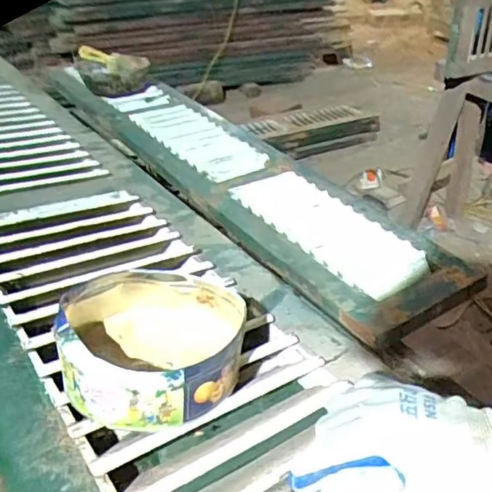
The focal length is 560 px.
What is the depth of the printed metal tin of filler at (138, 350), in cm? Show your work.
Opposite edges: (54, 340), (243, 340)
True size ≈ 16.5 cm
Size in the image = 243 − 54 = 189 px
Distance = focal length × true size / size in the image = 560 × 16.5 / 189 = 48.9 cm
